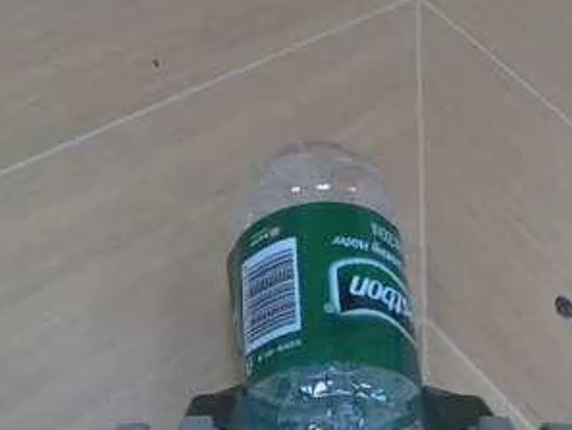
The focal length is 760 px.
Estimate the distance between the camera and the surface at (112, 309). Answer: Approx. 10.4 inches
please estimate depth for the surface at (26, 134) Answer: Approx. 12.0 inches
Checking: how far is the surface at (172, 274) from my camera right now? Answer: Approx. 10.9 inches
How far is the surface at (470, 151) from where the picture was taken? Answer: Approx. 13.5 inches
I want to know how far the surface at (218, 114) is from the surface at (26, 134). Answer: Approx. 3.1 inches
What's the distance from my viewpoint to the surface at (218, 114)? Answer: Approx. 13.0 inches
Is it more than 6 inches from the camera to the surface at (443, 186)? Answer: Yes
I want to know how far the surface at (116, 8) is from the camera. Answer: Approx. 14.1 inches
